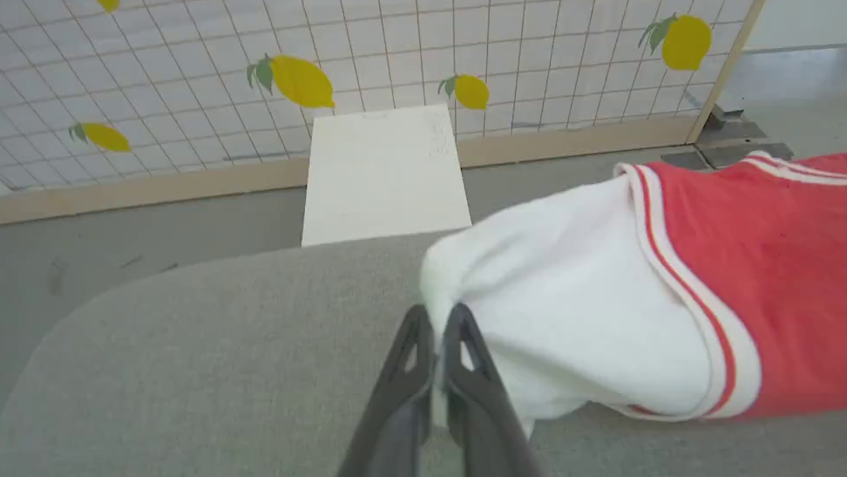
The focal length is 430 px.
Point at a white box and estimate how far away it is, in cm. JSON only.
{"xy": [384, 177], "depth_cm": 62.8}
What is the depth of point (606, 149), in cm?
82.7
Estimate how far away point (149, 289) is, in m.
0.28
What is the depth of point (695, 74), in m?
0.71
